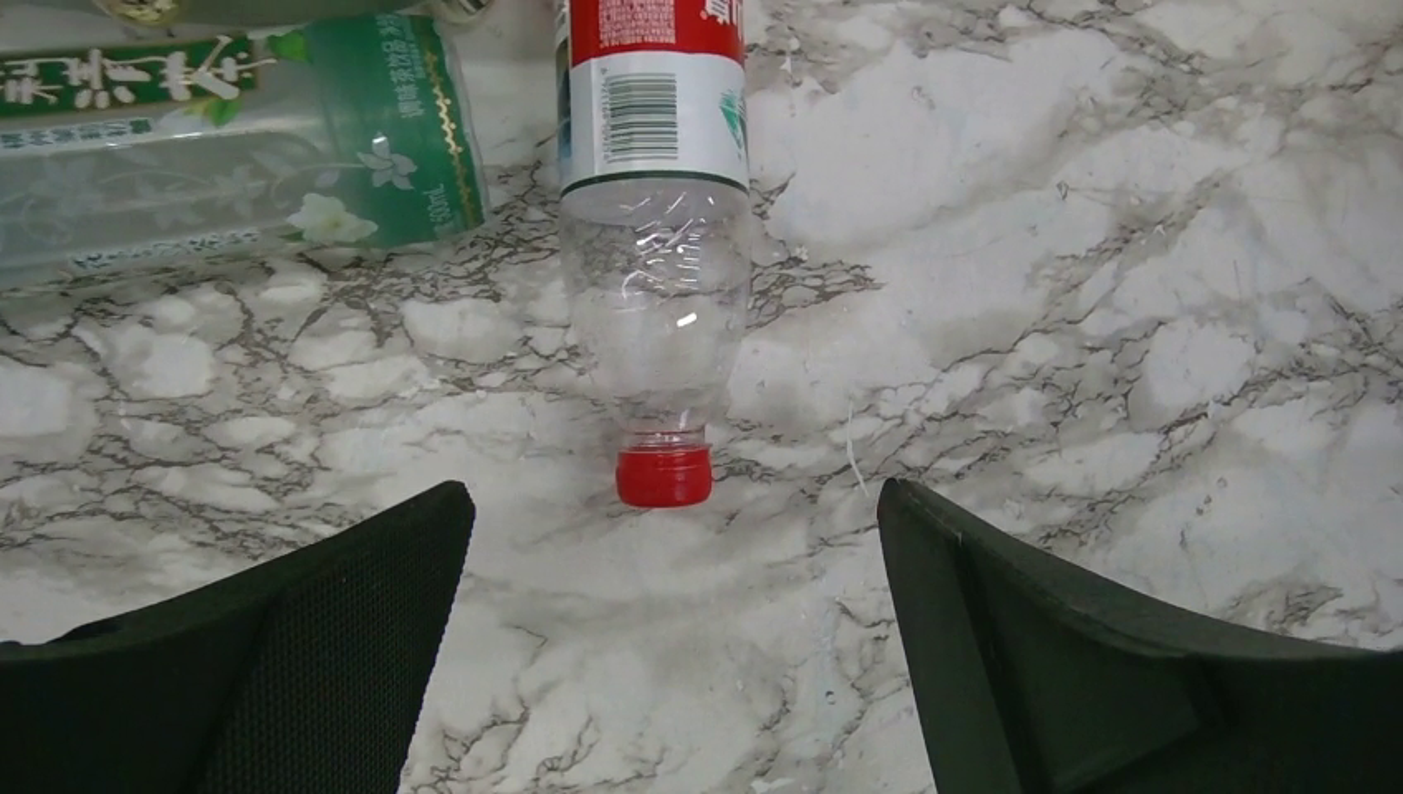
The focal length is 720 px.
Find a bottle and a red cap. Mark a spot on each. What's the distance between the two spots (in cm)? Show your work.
Bottle: pixel (651, 53), depth ≈ 20.8 cm
Red cap: pixel (659, 475), depth ≈ 23.0 cm
Difference in the image plane ≈ 12.5 cm
Depth difference = 23.0 - 20.8 = 2.2 cm
Total distance = sqrt(difference in the image plane^2 + depth difference^2) = sqrt(12.5^2 + 2.2^2) = 12.7 cm
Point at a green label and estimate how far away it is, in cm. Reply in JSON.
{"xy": [105, 78], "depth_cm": 17.6}
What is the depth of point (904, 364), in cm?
30.2
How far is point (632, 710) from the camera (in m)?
0.274
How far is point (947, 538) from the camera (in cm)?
11.2
